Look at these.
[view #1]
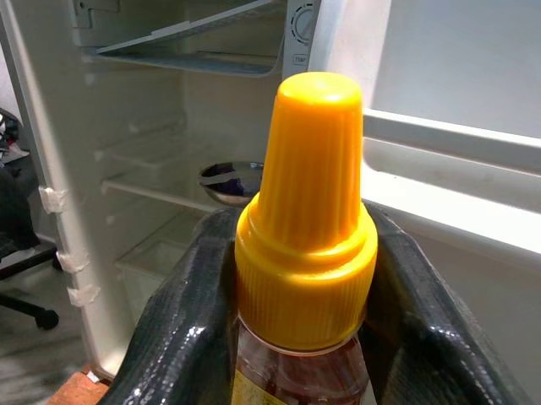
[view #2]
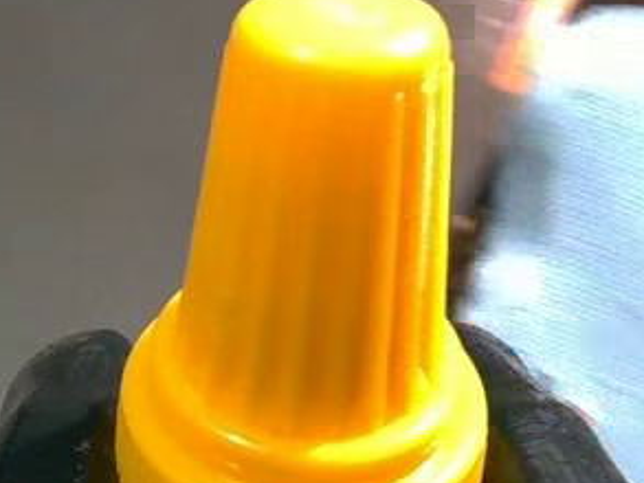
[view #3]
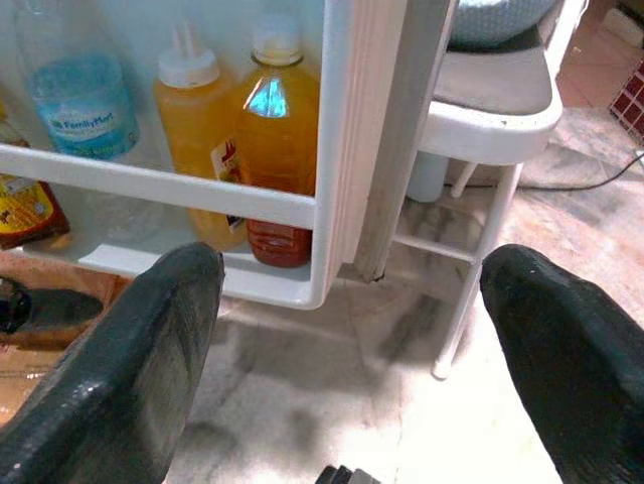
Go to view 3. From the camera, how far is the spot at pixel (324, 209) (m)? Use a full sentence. As far as I can tell, the spot at pixel (324, 209) is 0.263 m from the camera.
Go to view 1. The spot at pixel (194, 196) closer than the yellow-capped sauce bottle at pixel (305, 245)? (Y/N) N
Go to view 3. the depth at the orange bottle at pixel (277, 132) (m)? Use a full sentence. The orange bottle at pixel (277, 132) lies at roughly 0.265 m from the camera.
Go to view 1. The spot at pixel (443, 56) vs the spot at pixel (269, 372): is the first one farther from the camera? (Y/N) Y
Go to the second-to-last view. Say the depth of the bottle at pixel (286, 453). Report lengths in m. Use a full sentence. The z-distance from the camera to the bottle at pixel (286, 453) is 0.059 m.
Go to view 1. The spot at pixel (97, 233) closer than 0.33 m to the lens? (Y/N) N
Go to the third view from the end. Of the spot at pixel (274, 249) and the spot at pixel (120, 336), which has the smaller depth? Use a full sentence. Comparing the spot at pixel (274, 249) and the spot at pixel (120, 336), the smaller distance from the camera belongs to the spot at pixel (274, 249).
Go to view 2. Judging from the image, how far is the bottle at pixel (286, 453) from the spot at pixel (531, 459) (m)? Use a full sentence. The actual distance between the bottle at pixel (286, 453) and the spot at pixel (531, 459) is close to 0.020 m.
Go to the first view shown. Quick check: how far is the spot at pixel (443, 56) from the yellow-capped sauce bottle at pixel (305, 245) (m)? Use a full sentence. The direct distance between the spot at pixel (443, 56) and the yellow-capped sauce bottle at pixel (305, 245) works out to 0.186 m.
